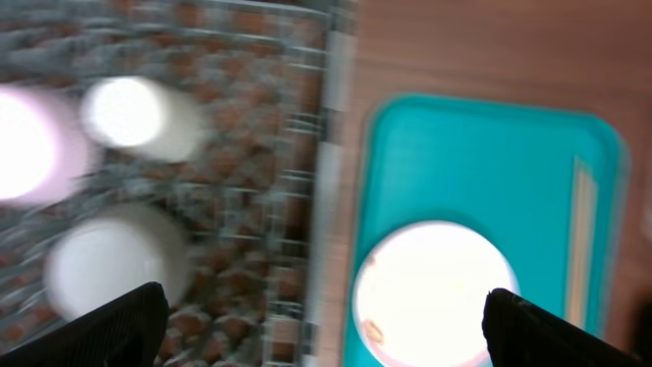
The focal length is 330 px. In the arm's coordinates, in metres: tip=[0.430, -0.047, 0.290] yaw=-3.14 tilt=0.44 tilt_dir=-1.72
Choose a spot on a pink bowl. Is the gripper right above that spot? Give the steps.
Pink bowl: pixel (25, 144)
Going straight down, the gripper lands at: (308, 209)
Gap right in the picture ≈ -0.240 m
Gap up in the picture ≈ 0.060 m
Picture right, in the arm's axes = (cos(yaw), sin(yaw)) = (cos(-3.14), sin(-3.14)) = (-1.000, -0.002)
Picture up, in the arm's axes = (-sin(yaw), cos(yaw)) = (0.002, -1.000)
Move = gap right × picture right + gap up × picture up = -0.240 × (-1.000, -0.002) + 0.060 × (0.002, -1.000) = (0.240, -0.060) m
New position = tip + move = (0.430, -0.047) + (0.240, -0.060) = (0.670, -0.107) m
Distance to move = √(0.240² + (-0.060)²) = 0.247 m
Lined up (within 0.02 m)? 0.247 ≥ 0.02, so no
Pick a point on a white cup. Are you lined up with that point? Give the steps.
White cup: pixel (133, 113)
Going straight down, the gripper lands at: (308, 209)
Gap right in the picture ≈ -0.140 m
Gap up in the picture ≈ 0.084 m
Picture right, in the arm's axes = (cos(yaw), sin(yaw)) = (cos(-3.14), sin(-3.14)) = (-1.000, -0.002)
Picture up, in the arm's axes = (-sin(yaw), cos(yaw)) = (0.002, -1.000)
Move = gap right × picture right + gap up × picture up = -0.140 × (-1.000, -0.002) + 0.084 × (0.002, -1.000) = (0.140, -0.084) m
New position = tip + move = (0.430, -0.047) + (0.140, -0.084) = (0.570, -0.131) m
Distance to move = √(0.140² + (-0.084)²) = 0.163 m
Lined up (within 0.02 m)? 0.163 ≥ 0.02, so no
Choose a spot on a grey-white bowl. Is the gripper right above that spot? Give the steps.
Grey-white bowl: pixel (117, 266)
Going straight down, the gripper lands at: (308, 209)
Gap right in the picture ≈ -0.166 m
Gap up in the picture ≈ -0.044 m
Picture right, in the arm's axes = (cos(yaw), sin(yaw)) = (cos(-3.14), sin(-3.14)) = (-1.000, -0.002)
Picture up, in the arm's axes = (-sin(yaw), cos(yaw)) = (0.002, -1.000)
Move = gap right × picture right + gap up × picture up = -0.166 × (-1.000, -0.002) + (-0.044) × (0.002, -1.000) = (0.166, 0.044) m
New position = tip + move = (0.430, -0.047) + (0.166, 0.044) = (0.596, -0.003) m
Distance to move = √(0.166² + 0.044²) = 0.172 m
Lined up (within 0.02 m)? 0.172 ≥ 0.02, so no
